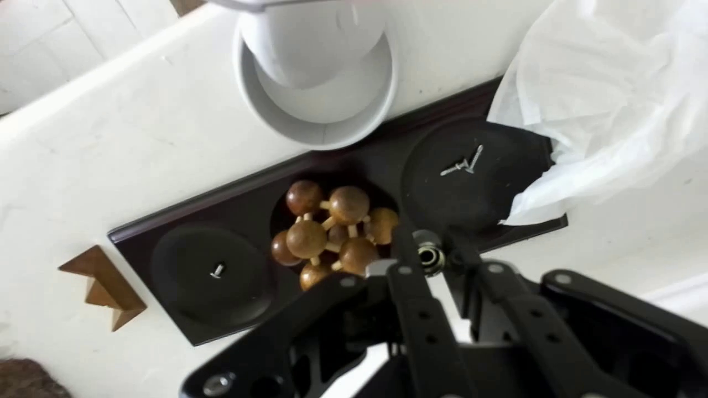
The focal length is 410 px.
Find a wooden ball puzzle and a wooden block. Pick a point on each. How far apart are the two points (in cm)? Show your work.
Wooden ball puzzle: pixel (306, 239), depth ≈ 22.9 cm
Wooden block: pixel (108, 287), depth ≈ 29.3 cm
Offset across the image ≈ 15.7 cm
Depth offset = 29.3 - 22.9 = 6.4 cm
Total distance = √(offset across the image² + depth offset²) = √(15.7² + 6.4²) = 17.0 cm
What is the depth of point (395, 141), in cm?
25.2
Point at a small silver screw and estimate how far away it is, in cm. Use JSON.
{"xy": [218, 270], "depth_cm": 29.5}
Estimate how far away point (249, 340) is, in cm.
9.6
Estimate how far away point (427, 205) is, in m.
0.273
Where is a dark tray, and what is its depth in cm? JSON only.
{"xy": [199, 218], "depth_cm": 27.5}
